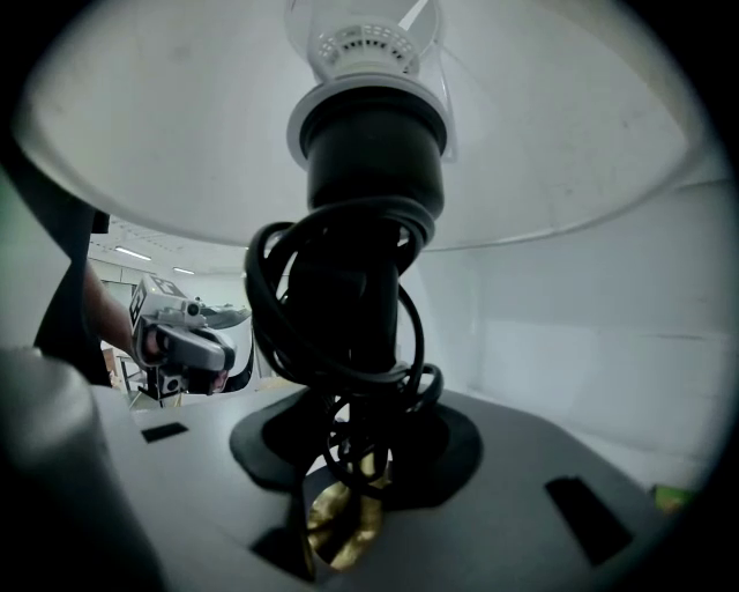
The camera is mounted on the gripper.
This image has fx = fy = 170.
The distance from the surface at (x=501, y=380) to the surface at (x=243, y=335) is 135.5 cm.
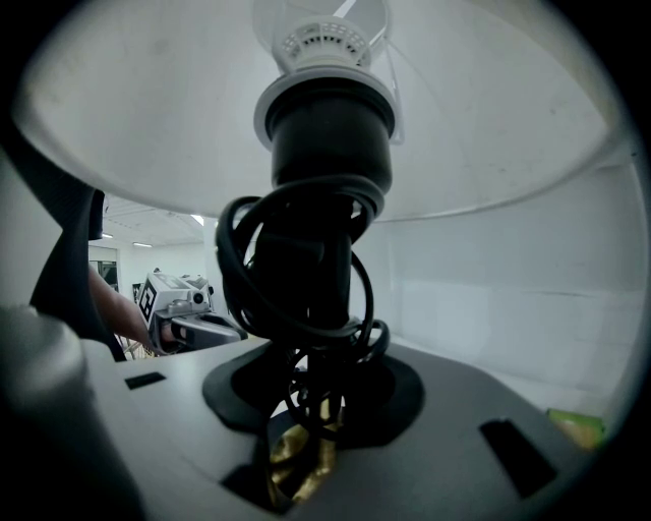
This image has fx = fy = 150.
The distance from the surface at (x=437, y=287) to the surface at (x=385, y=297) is 18.5 cm.
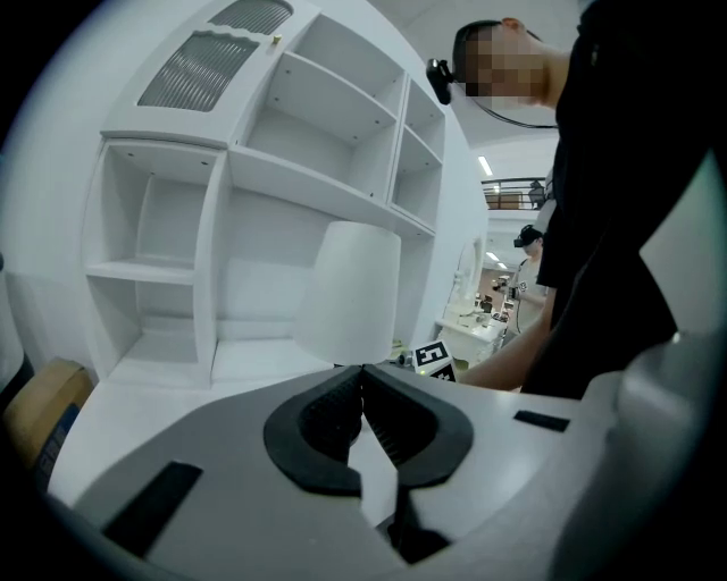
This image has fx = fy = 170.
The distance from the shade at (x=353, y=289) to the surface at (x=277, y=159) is 32.3 cm.
